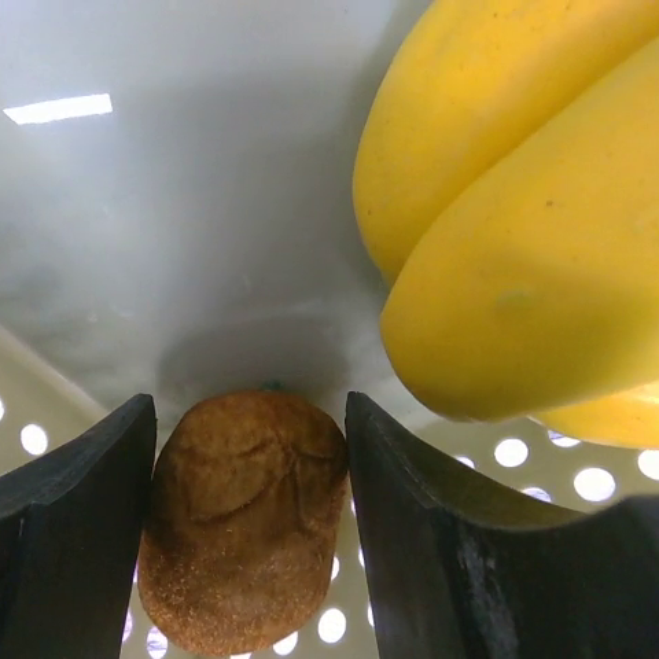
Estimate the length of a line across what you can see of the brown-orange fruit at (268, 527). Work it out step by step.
True size ≈ 4.6 cm
Edge pixels: (150, 507), (334, 539)
Size in pixels = √((334 - 150)² + (539 - 507)²) = 187 px
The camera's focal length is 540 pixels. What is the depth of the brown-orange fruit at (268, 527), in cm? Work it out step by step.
Distance = focal length × true size / size in pixels = 540 × 4.6 / 187 = 13.3 cm
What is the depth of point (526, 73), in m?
0.073
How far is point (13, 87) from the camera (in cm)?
10.4
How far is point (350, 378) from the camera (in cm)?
15.5
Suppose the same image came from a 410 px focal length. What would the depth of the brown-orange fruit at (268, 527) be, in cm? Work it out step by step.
Distance = focal length × true size / size in pixels = 410 × 4.6 / 187 = 10.1 cm
